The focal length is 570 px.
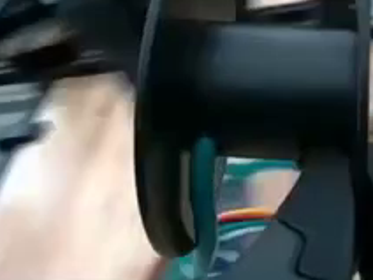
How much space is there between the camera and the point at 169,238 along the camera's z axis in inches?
4.67

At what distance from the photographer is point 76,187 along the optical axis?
1.958 feet

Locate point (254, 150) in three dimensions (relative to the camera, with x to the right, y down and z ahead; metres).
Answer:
(0.014, 0.002, 0.117)

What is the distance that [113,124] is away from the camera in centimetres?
65.5

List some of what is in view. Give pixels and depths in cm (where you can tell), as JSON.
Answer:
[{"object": "core", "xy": [301, 99], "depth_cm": 10.9}, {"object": "green cord", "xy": [201, 187]}, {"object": "black spool", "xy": [259, 81], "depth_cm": 11.2}, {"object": "round flange", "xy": [164, 94], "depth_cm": 11.4}]

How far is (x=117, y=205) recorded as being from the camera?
56.3 centimetres

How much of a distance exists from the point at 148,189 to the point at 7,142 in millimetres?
601

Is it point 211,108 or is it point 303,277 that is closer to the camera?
point 303,277

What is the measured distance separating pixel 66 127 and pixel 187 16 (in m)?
0.568

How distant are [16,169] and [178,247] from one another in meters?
0.552

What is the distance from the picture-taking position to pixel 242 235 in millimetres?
481

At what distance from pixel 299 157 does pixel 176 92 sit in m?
0.028

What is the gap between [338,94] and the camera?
0.106 meters

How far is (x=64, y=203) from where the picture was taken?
58.5cm

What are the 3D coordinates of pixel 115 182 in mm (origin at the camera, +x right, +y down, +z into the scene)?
(-66, 40, 586)

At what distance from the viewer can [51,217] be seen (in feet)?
1.891

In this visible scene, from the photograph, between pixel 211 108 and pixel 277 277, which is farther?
pixel 211 108
